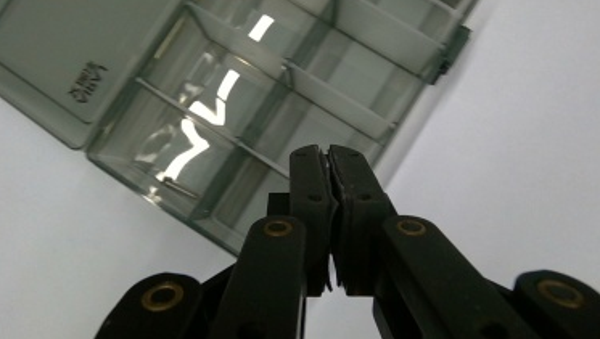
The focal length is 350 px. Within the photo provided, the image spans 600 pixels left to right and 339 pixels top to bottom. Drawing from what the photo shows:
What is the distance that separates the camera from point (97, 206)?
21.8 cm

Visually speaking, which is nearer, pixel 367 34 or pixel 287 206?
pixel 287 206

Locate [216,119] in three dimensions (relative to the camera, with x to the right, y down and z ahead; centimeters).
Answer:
(-5.2, -3.1, 21.9)

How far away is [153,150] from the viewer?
0.716 ft

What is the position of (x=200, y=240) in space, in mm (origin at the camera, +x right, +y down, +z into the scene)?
(-61, 44, 214)

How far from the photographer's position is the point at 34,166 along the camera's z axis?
0.725 ft

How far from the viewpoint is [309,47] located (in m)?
0.219

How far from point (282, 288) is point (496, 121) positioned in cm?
20.6

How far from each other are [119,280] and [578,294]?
0.227 m

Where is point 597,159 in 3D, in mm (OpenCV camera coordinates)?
(182, -6, 212)

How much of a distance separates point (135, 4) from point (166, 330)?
21.5 cm

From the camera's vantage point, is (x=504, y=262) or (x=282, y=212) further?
(x=504, y=262)

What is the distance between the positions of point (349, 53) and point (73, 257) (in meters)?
0.215

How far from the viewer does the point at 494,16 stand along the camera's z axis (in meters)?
0.220

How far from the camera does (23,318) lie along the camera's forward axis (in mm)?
213

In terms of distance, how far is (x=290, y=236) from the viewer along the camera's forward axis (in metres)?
0.073

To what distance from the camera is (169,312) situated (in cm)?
5.6

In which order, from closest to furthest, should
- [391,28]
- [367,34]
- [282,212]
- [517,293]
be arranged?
1. [517,293]
2. [282,212]
3. [391,28]
4. [367,34]

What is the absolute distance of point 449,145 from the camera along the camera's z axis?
215 mm

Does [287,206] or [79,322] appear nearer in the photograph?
[287,206]

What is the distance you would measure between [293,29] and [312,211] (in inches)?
6.75

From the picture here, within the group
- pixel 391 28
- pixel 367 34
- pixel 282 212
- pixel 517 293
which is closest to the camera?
pixel 517 293

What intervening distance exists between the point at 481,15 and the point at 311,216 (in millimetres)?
208
